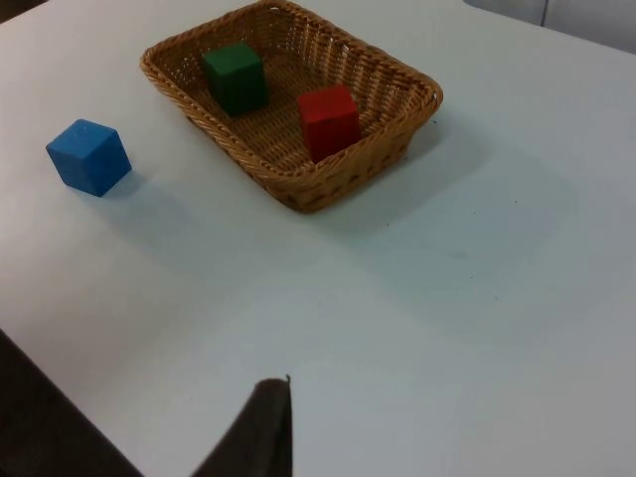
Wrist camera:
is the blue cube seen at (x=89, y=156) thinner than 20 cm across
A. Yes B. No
A
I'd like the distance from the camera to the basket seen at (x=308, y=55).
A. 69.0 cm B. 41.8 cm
A
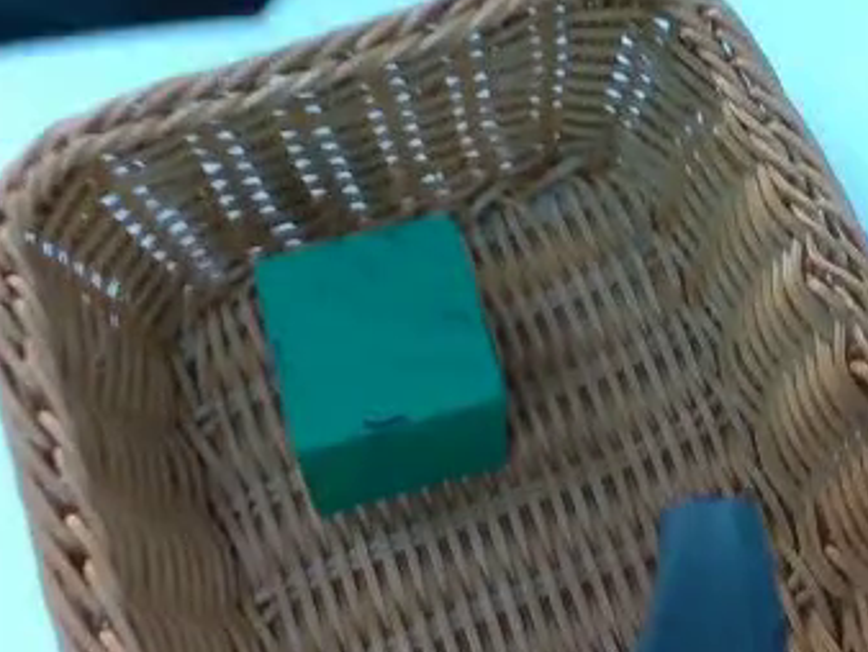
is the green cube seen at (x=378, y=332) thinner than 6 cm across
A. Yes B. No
A
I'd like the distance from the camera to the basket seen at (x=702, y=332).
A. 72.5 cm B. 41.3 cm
B
